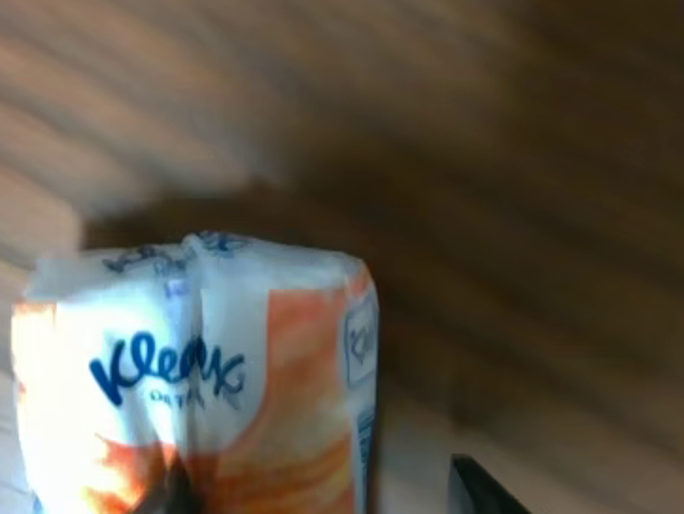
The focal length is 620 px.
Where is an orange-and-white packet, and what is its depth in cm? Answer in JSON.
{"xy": [193, 344], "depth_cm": 8.0}
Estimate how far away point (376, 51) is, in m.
0.098
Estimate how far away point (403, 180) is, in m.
0.101
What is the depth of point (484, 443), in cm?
10.8
